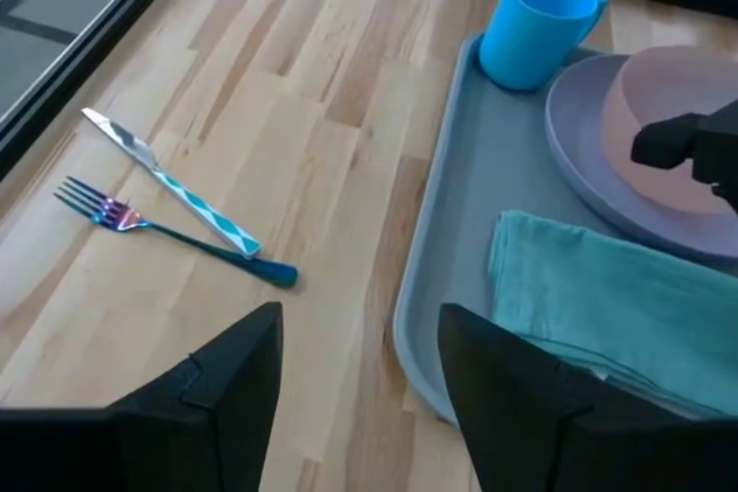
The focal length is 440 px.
From the lens, the teal folded cloth napkin at column 597, row 308 is about 353 mm away.
For the fingers to line up with the fork at column 167, row 228, the hand should shift 142 mm left.
With respect to the fingers, the teal folded cloth napkin at column 597, row 308 is located on the right.
From the viewpoint of this photo, the fork at column 167, row 228 is 363 mm away.
